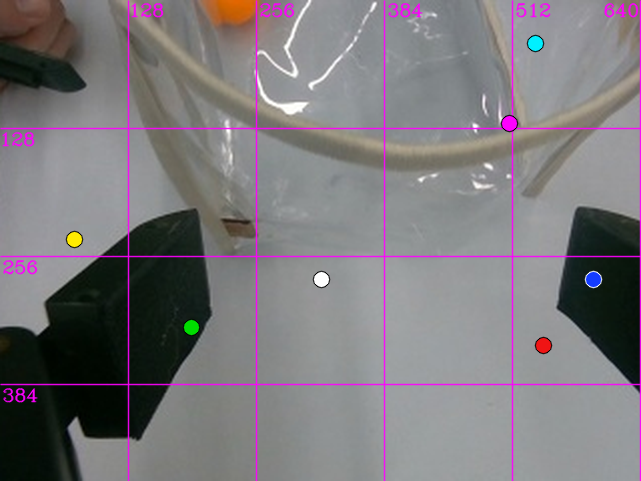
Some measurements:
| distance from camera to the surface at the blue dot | 3.4 in. |
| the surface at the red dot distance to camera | 11.2 in. |
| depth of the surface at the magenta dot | 12.6 in. |
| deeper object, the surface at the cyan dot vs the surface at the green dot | The surface at the cyan dot. |
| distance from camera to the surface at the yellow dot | 12.9 in. |
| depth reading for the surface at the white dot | 12.1 in. |
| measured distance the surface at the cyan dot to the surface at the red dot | 9.3 in. |
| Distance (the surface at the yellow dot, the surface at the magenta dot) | 13.1 in. |
